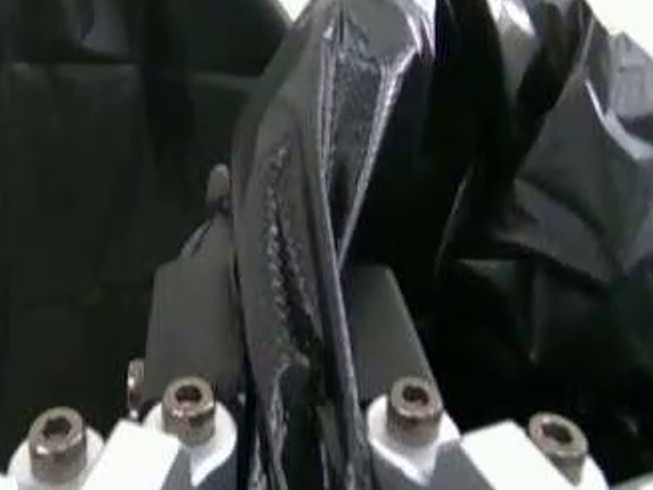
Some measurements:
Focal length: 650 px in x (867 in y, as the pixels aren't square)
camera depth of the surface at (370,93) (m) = 0.118
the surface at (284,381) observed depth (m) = 0.098
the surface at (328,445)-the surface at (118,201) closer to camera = surface at (328,445)
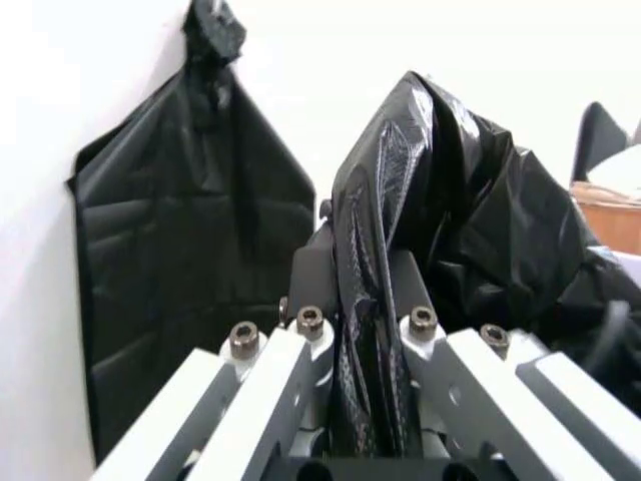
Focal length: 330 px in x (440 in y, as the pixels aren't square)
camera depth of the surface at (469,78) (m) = 0.855
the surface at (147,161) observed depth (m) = 0.358
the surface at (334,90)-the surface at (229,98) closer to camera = surface at (229,98)
